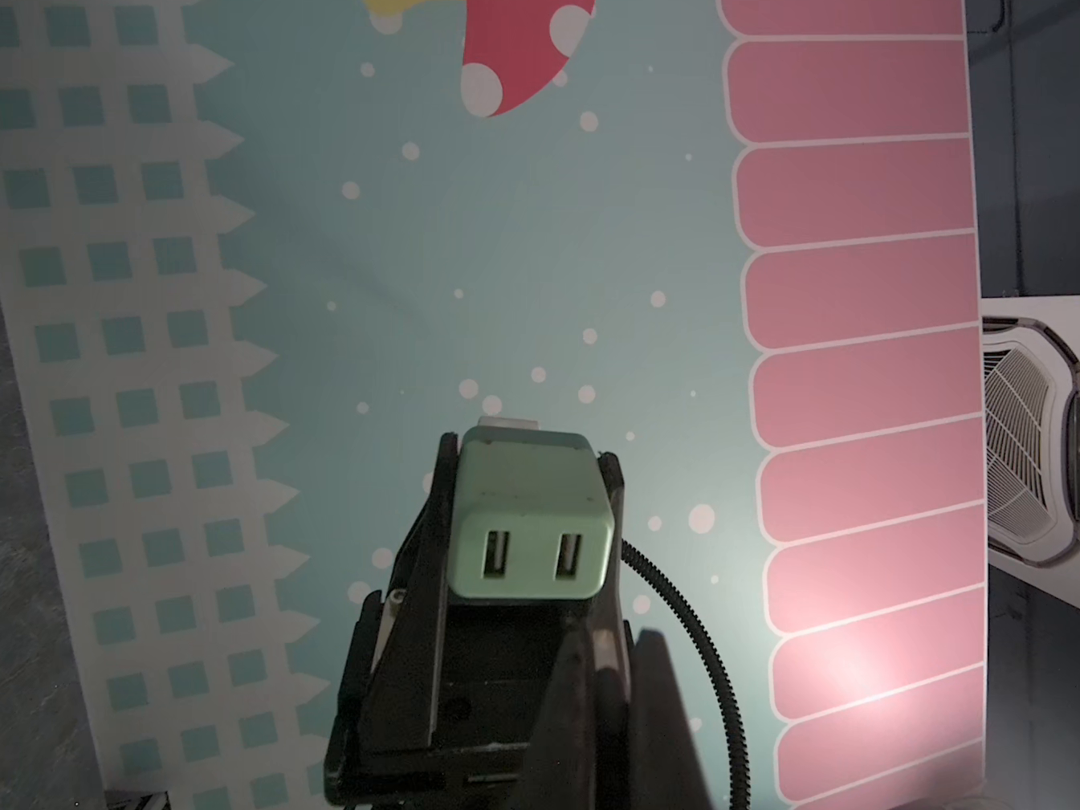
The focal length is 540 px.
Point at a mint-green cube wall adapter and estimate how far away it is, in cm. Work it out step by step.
Position in the image: (531, 538)
Opposite edges: (453, 510), (613, 521)
Size in pixels = sqrt((613 - 453)**2 + (521 - 510)**2) = 160 px
True size ~ 4.4 cm
Distance from the camera = focal length * true size / size in pixels = 540 * 4.4 / 160 = 14.8 cm
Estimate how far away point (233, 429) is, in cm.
49.0
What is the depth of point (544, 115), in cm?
53.0
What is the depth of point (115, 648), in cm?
48.2
